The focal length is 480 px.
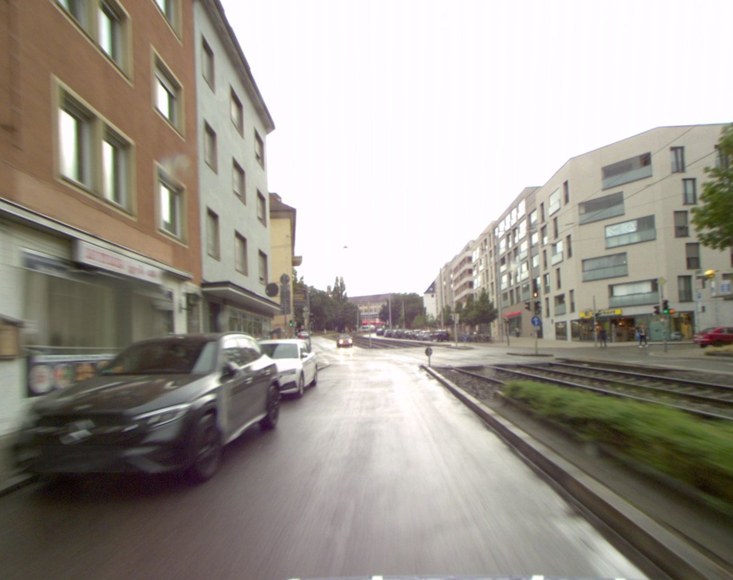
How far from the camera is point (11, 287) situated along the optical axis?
778 centimetres

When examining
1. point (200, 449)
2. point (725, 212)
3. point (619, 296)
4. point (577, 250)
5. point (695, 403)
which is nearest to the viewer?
point (200, 449)

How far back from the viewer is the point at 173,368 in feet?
23.2

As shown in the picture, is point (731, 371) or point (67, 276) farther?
point (731, 371)

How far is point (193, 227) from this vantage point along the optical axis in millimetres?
15656

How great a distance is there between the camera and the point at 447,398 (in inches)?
446

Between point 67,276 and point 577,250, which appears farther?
point 577,250

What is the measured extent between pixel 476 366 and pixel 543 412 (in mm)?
14761

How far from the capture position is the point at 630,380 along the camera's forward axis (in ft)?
48.3

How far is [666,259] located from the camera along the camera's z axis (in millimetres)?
41570

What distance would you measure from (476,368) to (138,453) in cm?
1807

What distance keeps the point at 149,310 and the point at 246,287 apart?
29.2 feet

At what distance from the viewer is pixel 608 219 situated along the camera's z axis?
45914 mm

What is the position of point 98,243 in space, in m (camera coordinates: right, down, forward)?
(-5.65, -0.93, 10.38)

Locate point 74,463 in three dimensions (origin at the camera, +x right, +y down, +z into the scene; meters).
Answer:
(-2.68, 1.61, 4.31)

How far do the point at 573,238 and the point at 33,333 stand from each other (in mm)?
49306

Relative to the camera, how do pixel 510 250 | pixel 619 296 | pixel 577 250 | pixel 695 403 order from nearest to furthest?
pixel 695 403
pixel 619 296
pixel 577 250
pixel 510 250

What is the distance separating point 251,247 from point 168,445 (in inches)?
737

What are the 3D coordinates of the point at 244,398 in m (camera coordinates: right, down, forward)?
(-1.69, 1.53, 6.53)

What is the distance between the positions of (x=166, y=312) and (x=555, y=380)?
11919 millimetres

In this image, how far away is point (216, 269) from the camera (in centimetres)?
1747

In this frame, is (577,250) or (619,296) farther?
(577,250)

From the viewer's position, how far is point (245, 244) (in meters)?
22.0
